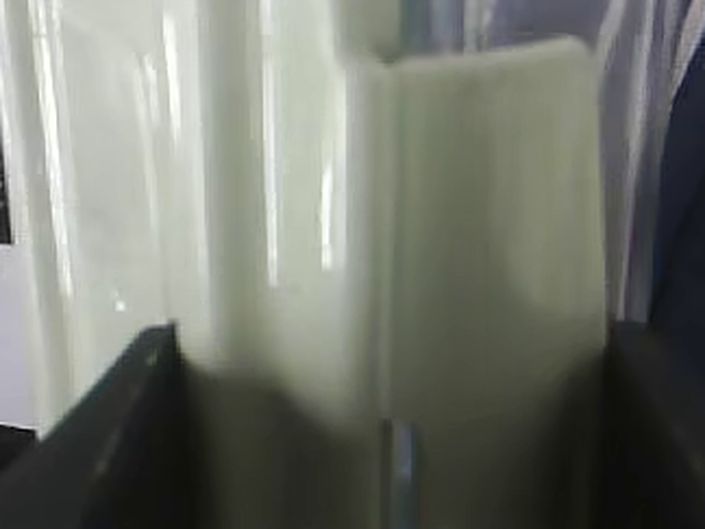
<question>Tell me how far into the scene pixel (229,484) sits, measured from the camera. Reply in plain English.</question>
<answer>About 0.108 metres from the camera.</answer>
<question>How long would a straight line from pixel (316,412) to pixel (370,368) be? Reply in plain English.</question>
<answer>About 0.008 metres, straight-line.</answer>
<question>How far is pixel (495,105) located from pixel (701,523)? Reply in plain English.</question>
<answer>The distance is about 0.035 metres.</answer>
<question>Camera distance of pixel (364,162)? Reply in plain English.</question>
<answer>0.085 metres.</answer>
<question>Please tell me the depth of pixel (316,412) as seen from the camera. Reply in plain English.</question>
<answer>Its depth is about 0.096 metres.</answer>
